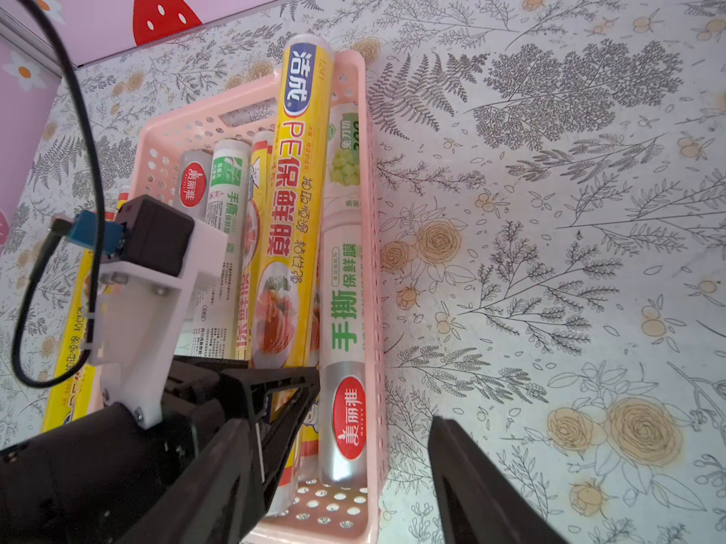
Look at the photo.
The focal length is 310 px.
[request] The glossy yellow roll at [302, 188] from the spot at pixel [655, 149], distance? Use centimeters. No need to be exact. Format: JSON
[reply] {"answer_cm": 28}
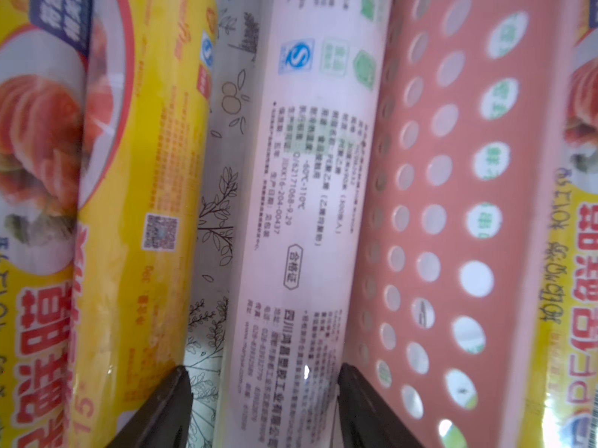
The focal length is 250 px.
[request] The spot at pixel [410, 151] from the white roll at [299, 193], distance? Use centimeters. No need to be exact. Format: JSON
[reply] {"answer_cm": 4}
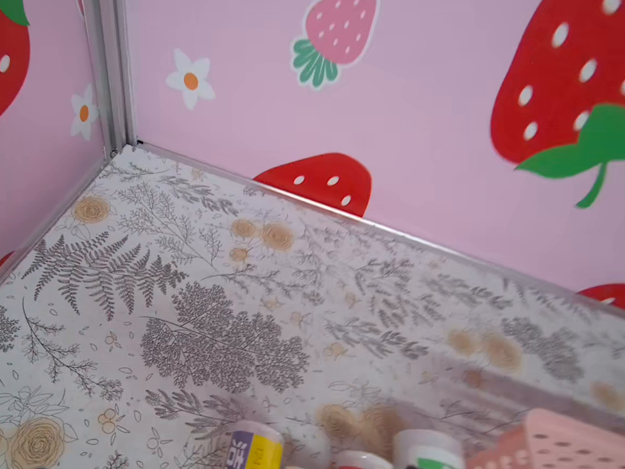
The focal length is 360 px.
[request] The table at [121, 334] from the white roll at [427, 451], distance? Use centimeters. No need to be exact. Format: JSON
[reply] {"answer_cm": 25}
